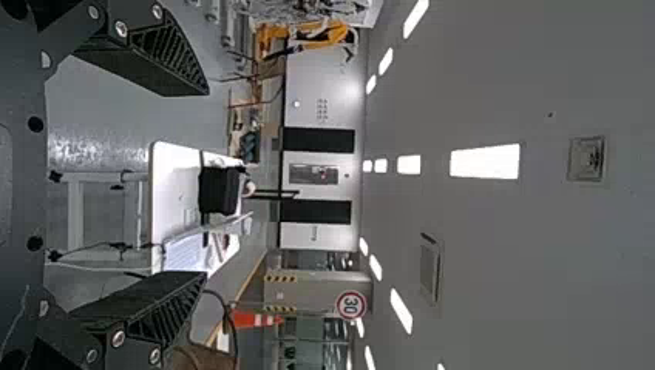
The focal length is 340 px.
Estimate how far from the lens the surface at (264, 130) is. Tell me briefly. The surface at (264, 130) is at a depth of 6611 millimeters.
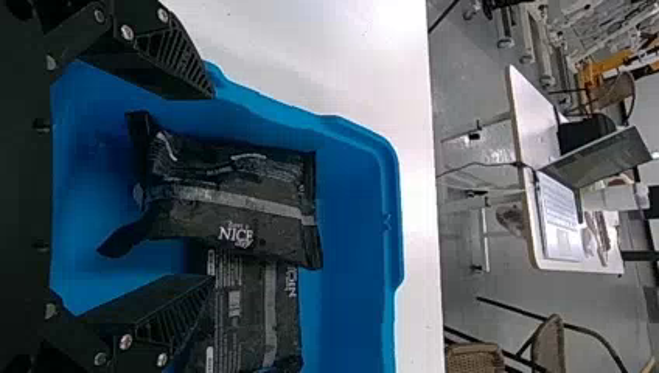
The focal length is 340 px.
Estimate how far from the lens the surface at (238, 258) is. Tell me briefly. The surface at (238, 258) is at a depth of 219 millimeters.
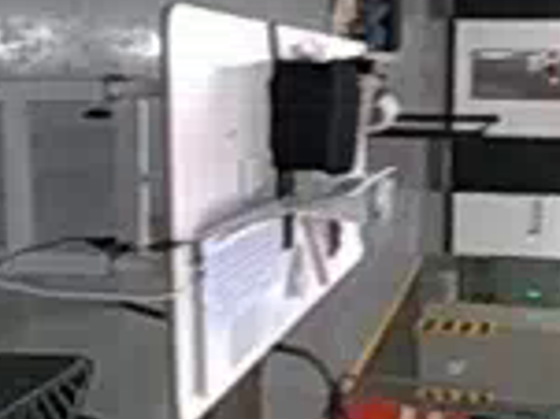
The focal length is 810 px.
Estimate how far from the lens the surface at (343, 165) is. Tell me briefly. The surface at (343, 165) is at a depth of 1469 millimeters.
